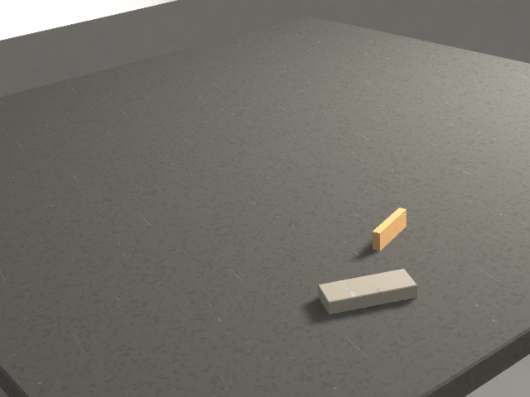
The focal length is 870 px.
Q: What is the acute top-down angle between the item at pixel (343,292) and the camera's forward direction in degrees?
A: approx. 78 deg
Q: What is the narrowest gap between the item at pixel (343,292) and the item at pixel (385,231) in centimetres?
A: approx. 7 cm
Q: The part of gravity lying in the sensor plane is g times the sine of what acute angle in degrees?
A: approx. 65 deg
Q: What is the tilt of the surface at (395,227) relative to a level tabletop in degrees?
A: approx. 90 deg
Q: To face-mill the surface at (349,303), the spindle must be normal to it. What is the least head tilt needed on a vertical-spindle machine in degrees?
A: approx. 89 deg
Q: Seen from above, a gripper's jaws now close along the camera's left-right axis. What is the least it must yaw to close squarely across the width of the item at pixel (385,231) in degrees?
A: approx. 36 deg
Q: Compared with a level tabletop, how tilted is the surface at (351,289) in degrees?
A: approx. 0 deg
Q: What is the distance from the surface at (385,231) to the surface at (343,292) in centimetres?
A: approx. 12 cm
